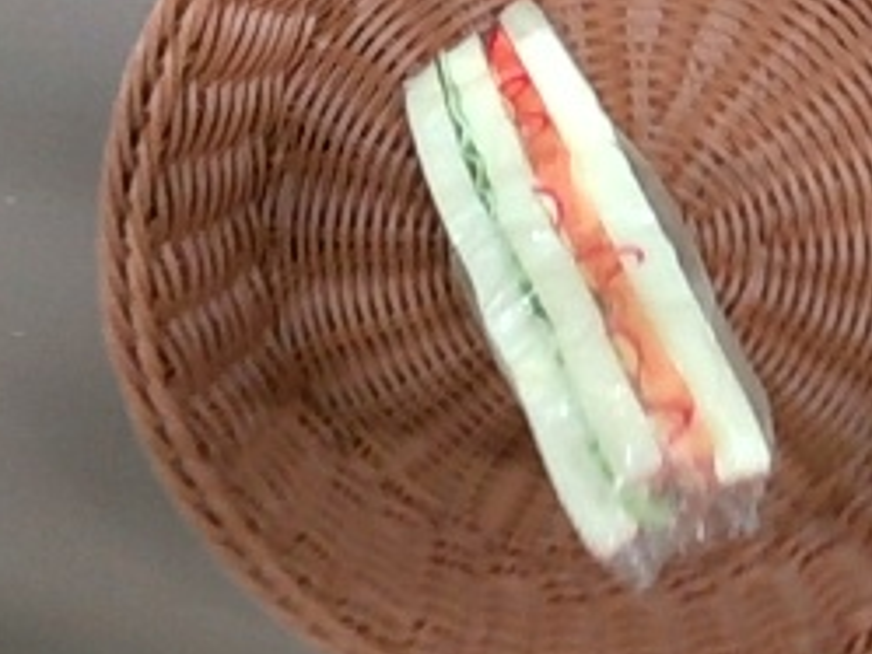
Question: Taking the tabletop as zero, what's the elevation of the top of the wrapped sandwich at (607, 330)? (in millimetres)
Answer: 127

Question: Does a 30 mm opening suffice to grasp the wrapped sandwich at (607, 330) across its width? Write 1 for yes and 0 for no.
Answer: 0

